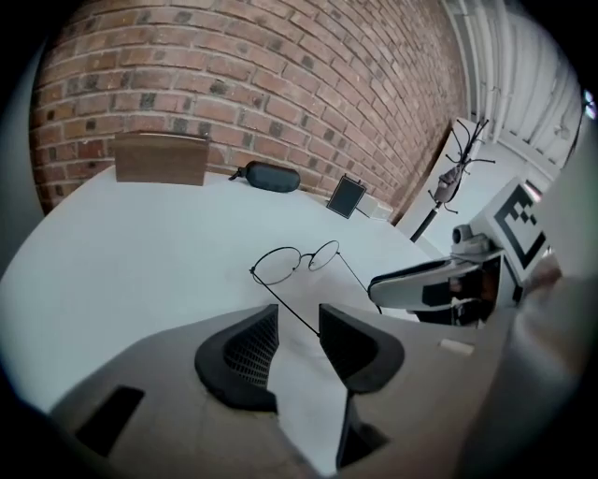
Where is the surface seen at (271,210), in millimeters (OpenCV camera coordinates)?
(-60, -54, 298)

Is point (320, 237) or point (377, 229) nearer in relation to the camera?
point (320, 237)

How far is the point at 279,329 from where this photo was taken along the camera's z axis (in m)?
0.12

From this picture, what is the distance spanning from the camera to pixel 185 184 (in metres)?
0.24

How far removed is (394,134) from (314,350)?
0.92 meters

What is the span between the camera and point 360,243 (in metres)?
0.35

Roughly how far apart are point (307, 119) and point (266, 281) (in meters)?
0.48

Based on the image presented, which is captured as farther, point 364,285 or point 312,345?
point 364,285

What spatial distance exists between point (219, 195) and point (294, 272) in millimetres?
220

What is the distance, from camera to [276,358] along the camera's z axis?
9.8 centimetres

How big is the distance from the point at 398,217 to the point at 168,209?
1621 millimetres

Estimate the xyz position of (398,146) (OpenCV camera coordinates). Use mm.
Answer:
(567, -512, 629)

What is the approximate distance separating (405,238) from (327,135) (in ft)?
2.09

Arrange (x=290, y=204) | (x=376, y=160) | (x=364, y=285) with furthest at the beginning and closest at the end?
(x=376, y=160)
(x=290, y=204)
(x=364, y=285)

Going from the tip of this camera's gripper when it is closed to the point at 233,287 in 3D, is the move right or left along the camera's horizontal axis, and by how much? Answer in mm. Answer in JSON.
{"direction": "left", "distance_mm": 77}

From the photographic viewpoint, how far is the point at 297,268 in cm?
19.4

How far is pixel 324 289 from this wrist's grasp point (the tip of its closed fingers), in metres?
0.08

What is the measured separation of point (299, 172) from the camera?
49.6 cm

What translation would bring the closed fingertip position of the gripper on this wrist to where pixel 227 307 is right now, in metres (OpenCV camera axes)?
(-0.075, 0.014, 0.007)

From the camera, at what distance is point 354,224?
45.6 cm

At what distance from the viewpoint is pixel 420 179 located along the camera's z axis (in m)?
1.01

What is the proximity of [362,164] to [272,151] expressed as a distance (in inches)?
17.46

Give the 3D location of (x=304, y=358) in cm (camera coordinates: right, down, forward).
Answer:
(0.5, 11.2, 10.5)

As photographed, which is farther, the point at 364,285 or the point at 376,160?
the point at 376,160

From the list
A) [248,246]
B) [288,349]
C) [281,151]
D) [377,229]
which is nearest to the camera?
[288,349]

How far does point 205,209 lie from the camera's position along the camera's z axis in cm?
21.3

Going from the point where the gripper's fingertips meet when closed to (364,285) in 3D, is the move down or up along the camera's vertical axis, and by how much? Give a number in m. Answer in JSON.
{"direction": "down", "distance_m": 0.032}
